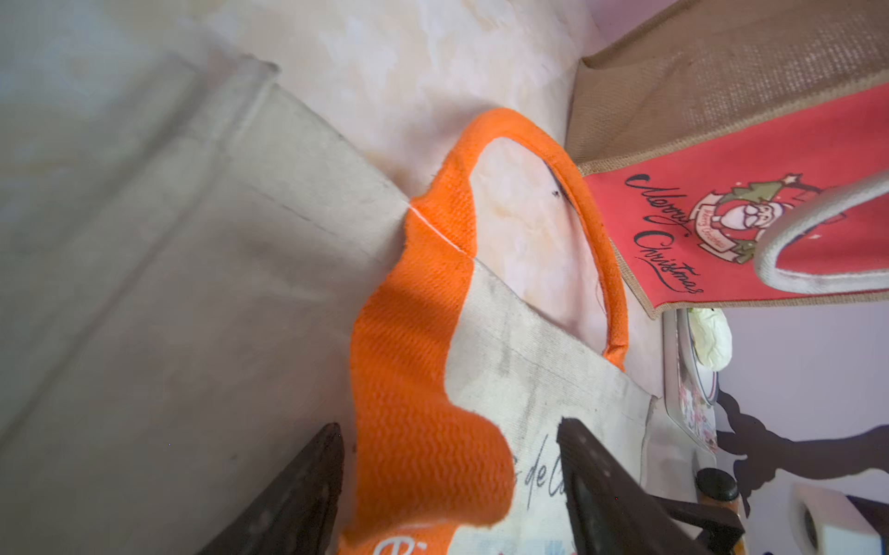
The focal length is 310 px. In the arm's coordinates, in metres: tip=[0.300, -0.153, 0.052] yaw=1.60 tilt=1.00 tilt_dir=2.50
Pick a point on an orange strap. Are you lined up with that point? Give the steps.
Orange strap: pixel (412, 447)
Where the gripper would land if lowered vertically: (448, 441)
Offset right in the image ~ -0.024 m
Offset up in the image ~ 0.005 m
Image right, in the arm's axes = (cos(yaw), sin(yaw)) = (cos(1.60), sin(1.60)) = (-0.029, 1.000)
Image up, in the arm's axes = (-sin(yaw), cos(yaw)) = (-1.000, -0.029)
Move = offset right * image right + offset up * image up = -0.024 * (-0.029, 1.000) + 0.005 * (-1.000, -0.029) = (-0.004, -0.024) m
Goal = tip + move = (0.300, -0.153) + (-0.004, -0.024) = (0.296, -0.177) m
Length of the move = sqrt((-0.004)**2 + (-0.024)**2) = 0.024 m
Lined up (within 0.02 m)? 0.024 >= 0.02, so no
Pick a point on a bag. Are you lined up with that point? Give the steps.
Bag: pixel (729, 114)
Where the gripper would land if lowered vertically: (448, 441)
Offset right in the image ~ 0.169 m
Offset up in the image ~ 0.159 m
Image right, in the arm's axes = (cos(yaw), sin(yaw)) = (cos(1.60), sin(1.60)) = (-0.029, 1.000)
Image up, in the arm's axes = (-sin(yaw), cos(yaw)) = (-1.000, -0.029)
Move = offset right * image right + offset up * image up = 0.169 * (-0.029, 1.000) + 0.159 * (-1.000, -0.029) = (-0.164, 0.164) m
Goal = tip + move = (0.300, -0.153) + (-0.164, 0.164) = (0.136, 0.011) m
Length of the move = sqrt((-0.164)**2 + 0.164**2) = 0.232 m
Lined up (within 0.02 m)? 0.232 >= 0.02, so no
